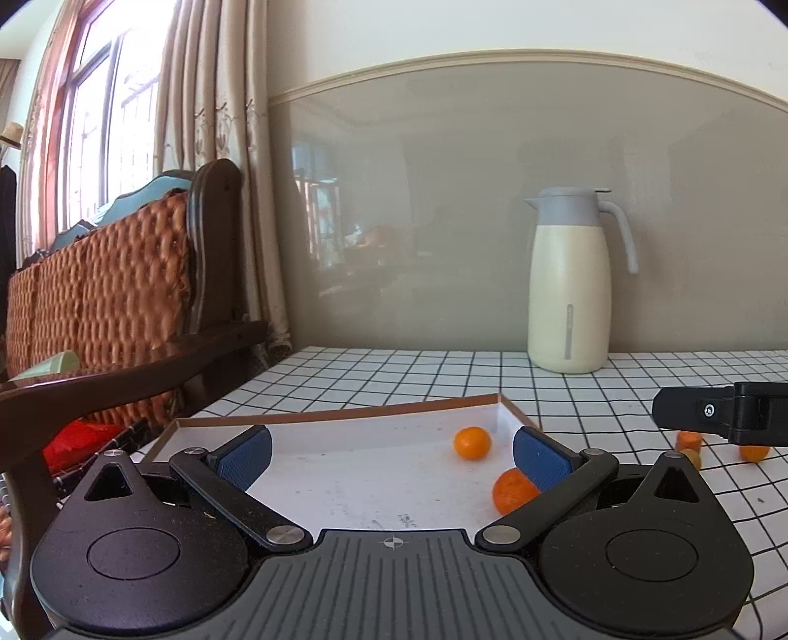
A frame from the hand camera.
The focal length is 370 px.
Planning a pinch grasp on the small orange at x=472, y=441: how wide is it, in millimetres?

34 millimetres

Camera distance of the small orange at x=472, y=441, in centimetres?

31.3 centimetres

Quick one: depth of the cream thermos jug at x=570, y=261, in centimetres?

46.4 centimetres

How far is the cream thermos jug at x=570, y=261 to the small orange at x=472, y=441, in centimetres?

30.6 centimetres

